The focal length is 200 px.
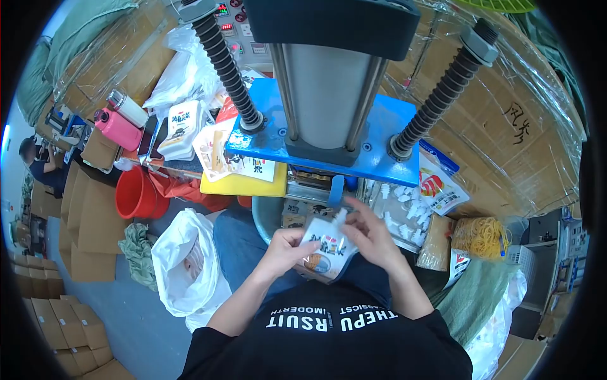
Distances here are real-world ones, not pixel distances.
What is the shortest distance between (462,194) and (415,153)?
204mm

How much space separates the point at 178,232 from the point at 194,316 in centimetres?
35.8

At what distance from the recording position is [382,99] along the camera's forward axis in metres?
0.23

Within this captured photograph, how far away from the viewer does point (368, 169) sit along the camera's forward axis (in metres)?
0.20

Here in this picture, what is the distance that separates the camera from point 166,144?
43.5cm

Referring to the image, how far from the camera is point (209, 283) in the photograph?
23.87 inches

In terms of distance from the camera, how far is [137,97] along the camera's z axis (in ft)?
1.65

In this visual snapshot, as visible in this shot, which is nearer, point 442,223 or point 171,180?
point 442,223

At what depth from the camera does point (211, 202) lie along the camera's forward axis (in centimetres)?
107.5

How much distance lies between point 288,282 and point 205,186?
0.31 meters

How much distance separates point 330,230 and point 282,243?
8.7 cm

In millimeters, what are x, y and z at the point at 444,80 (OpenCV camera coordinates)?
(103, -75, 92)

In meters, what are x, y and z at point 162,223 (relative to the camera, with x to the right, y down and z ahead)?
(-0.961, 0.261, 1.113)

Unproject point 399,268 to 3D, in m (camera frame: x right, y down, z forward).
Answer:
(0.169, 0.138, 0.274)

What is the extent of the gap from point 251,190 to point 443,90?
1.292 ft

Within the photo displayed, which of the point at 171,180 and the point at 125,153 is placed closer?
the point at 125,153

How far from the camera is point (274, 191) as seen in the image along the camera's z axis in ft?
1.37

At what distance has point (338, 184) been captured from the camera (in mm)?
370

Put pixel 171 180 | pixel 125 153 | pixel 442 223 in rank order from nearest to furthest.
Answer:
pixel 442 223 < pixel 125 153 < pixel 171 180

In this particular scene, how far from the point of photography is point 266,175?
0.41 meters

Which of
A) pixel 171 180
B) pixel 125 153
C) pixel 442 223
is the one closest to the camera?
pixel 442 223

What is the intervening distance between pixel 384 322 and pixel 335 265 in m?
0.14
